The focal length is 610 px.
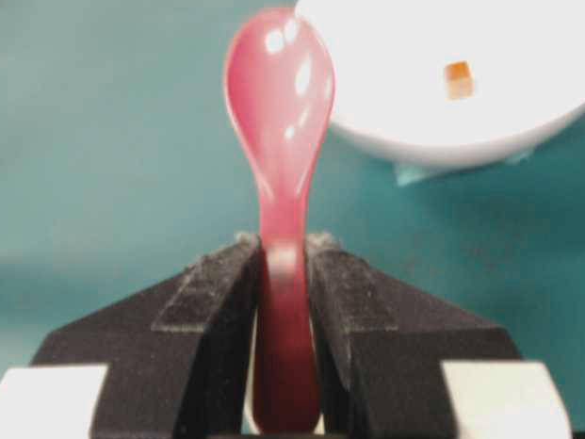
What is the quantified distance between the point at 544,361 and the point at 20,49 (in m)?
0.441

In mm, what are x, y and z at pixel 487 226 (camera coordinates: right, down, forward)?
(92, 3, 289)

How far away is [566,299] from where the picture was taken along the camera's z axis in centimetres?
25.9

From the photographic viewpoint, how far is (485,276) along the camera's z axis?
0.274 metres

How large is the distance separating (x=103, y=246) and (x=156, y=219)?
3.3 cm

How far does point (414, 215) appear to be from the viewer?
303mm

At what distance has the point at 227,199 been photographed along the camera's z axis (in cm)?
33.9

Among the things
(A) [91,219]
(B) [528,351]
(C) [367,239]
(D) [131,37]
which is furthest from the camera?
(D) [131,37]

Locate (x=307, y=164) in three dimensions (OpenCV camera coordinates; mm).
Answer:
(4, -15, 170)

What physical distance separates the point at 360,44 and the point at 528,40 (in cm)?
8.9

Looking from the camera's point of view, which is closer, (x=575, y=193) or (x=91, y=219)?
(x=575, y=193)

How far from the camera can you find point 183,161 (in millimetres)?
365

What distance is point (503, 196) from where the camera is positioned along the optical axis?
29.7 cm

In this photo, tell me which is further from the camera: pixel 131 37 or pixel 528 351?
pixel 131 37

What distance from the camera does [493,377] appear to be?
7.9cm

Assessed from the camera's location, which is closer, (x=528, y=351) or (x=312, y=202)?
(x=528, y=351)

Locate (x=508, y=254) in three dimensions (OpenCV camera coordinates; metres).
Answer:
(0.098, 0.016, 0.277)

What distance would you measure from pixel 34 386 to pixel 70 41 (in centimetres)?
44.9

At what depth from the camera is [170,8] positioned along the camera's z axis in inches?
18.41

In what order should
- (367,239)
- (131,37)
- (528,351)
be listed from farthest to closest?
1. (131,37)
2. (367,239)
3. (528,351)

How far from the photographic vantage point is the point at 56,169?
389 mm

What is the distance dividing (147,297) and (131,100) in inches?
12.97

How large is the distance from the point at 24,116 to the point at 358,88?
0.245 metres
